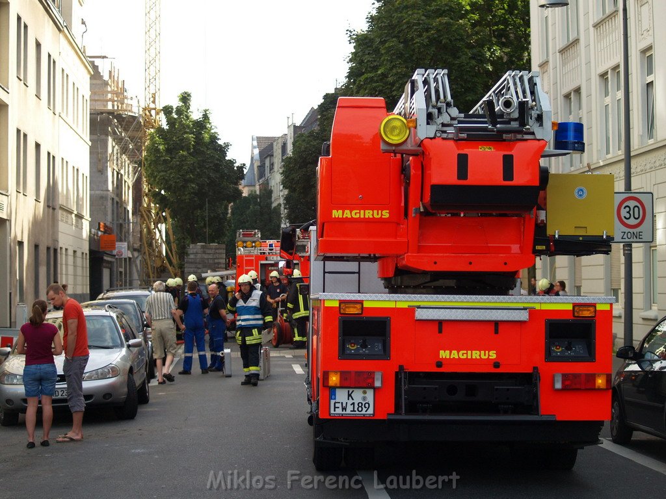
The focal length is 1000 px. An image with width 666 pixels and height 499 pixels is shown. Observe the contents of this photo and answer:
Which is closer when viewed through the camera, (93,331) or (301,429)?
(301,429)

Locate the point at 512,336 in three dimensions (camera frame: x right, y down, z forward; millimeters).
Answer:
(1403, 685, 7852)

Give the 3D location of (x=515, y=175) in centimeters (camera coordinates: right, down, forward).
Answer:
(143, -58, 788)

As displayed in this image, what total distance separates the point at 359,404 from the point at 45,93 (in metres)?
31.0

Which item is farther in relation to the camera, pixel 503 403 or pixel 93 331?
pixel 93 331

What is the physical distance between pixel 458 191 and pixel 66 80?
121 ft

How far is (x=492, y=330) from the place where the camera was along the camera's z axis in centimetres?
786

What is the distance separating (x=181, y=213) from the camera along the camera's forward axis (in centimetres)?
6172

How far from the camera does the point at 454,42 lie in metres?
36.4

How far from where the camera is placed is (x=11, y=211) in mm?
30141

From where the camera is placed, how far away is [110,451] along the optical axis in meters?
10.2

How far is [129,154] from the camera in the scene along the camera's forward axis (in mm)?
70062

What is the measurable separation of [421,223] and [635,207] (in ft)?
26.0

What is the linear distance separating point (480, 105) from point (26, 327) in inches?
211

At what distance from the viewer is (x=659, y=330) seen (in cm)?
999

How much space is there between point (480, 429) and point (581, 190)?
2272 millimetres

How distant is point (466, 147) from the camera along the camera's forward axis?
26.0 feet

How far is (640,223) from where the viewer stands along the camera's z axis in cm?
1522

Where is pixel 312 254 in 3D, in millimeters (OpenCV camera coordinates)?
(-213, 51, 10430)

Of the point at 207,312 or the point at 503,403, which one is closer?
the point at 503,403

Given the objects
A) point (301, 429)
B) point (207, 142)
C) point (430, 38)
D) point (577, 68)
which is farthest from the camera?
point (207, 142)

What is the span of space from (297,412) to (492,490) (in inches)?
213

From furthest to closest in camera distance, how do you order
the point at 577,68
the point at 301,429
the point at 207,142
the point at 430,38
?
the point at 207,142 > the point at 430,38 > the point at 577,68 > the point at 301,429
